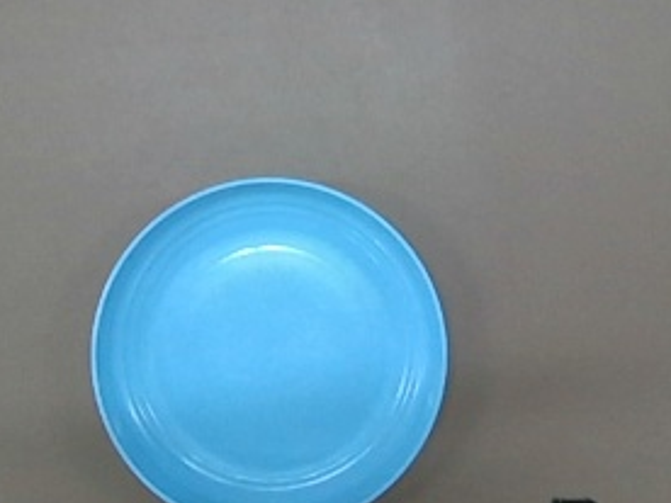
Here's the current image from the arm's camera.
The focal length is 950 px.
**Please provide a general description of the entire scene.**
A round, glossy blue plate with a raised rim rests empty on a plain greyish-brown surface, with its lower edge cut off by the frame. A small part of a dark object is visible at the bottom edge, towards the right. The rest of the surface is bare.

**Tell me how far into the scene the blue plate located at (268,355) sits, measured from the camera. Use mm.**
552

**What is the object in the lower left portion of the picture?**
It is a round blue plate.

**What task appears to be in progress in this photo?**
Possibly approaching or handling a plate

